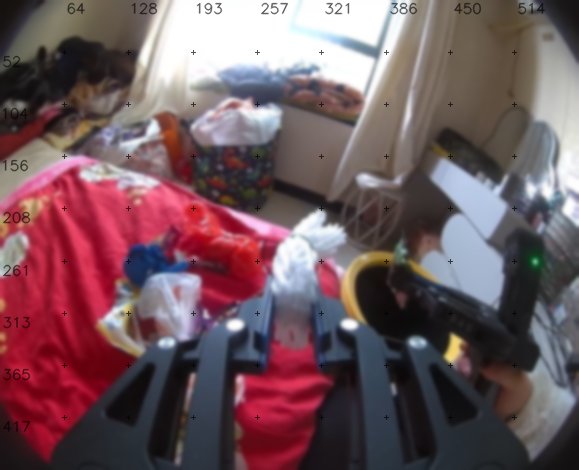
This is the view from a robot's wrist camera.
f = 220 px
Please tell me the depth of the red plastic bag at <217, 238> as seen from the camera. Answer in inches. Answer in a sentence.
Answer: I'd say 11.9 in.
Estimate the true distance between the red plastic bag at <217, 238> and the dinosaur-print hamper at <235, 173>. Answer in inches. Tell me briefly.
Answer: Around 36.4 in.
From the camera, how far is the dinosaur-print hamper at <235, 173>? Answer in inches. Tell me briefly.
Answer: Somewhere near 45.4 in.
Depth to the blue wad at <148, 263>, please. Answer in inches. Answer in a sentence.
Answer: The depth is 8.9 in.
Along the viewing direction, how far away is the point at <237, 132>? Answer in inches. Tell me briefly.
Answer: Maybe 39.8 in.
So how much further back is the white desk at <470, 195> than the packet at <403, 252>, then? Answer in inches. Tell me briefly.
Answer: 17.5 in, approximately.
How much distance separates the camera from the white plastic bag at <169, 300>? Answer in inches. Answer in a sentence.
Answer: It's 7.6 in away.
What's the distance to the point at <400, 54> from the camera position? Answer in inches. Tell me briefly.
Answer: Around 32.8 in.
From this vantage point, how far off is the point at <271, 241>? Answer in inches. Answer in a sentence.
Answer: The camera is 15.0 in from the point at <271, 241>.
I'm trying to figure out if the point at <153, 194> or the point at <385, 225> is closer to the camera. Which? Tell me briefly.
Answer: Looks like the point at <153, 194>.
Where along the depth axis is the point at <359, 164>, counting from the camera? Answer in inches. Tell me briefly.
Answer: Estimated at 49.7 in.
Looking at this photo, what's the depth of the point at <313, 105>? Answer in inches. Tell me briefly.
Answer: 50.5 in from the camera.
